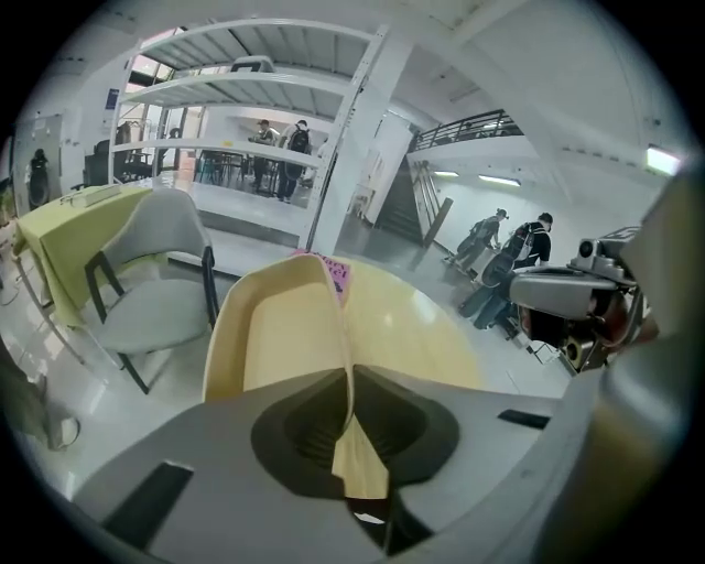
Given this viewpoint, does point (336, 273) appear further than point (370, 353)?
Yes

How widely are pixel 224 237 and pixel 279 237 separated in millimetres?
570

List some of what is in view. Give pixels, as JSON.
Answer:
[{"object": "container", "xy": [275, 336]}]

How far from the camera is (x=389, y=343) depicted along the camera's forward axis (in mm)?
318

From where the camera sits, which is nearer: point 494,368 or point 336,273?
point 336,273

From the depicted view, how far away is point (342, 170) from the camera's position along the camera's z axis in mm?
1202

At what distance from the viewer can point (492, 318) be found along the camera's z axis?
1841mm

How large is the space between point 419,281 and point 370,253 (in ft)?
2.408

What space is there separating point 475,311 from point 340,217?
6.952 feet

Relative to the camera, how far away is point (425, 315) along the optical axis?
0.449m

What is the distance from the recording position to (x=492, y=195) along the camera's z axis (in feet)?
10.470

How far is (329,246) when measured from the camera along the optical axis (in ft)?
5.188

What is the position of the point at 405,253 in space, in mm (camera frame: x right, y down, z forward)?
(878, -441, 2634)

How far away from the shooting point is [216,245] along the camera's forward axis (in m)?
1.261

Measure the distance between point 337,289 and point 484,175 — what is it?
201.45 inches

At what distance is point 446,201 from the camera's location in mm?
3271

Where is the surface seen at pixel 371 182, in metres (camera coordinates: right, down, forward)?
(0.496, -2.539, 3.889)

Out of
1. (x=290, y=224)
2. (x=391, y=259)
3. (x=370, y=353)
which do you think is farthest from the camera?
(x=391, y=259)
